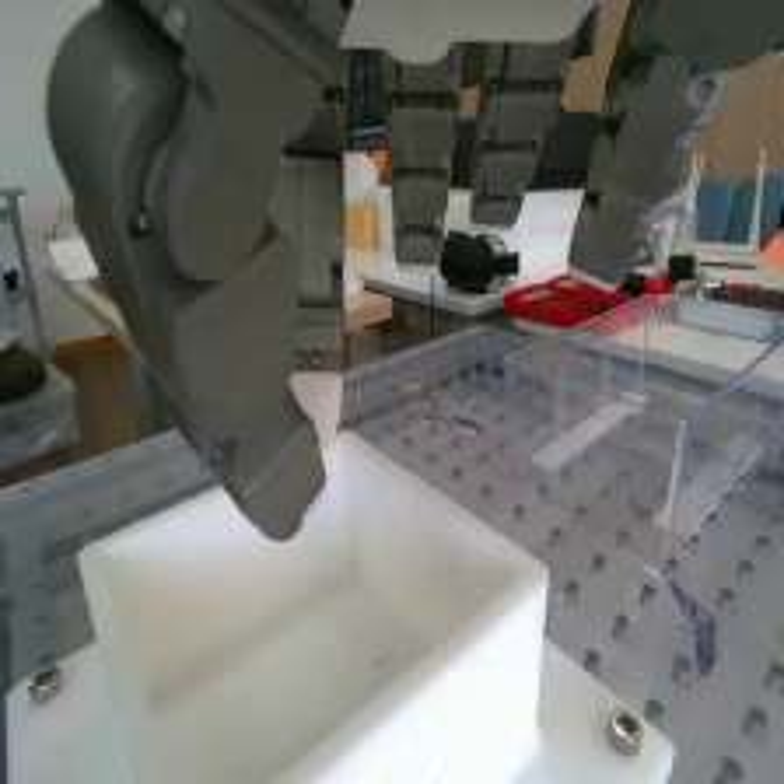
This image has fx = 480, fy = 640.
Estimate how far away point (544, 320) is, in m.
0.82
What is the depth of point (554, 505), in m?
0.28
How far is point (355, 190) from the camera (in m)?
1.61
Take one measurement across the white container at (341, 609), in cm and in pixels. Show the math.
True size: about 13.6 cm
Edges: (92, 609), (544, 609)
Size in pixels = 544 - 92 = 452 px
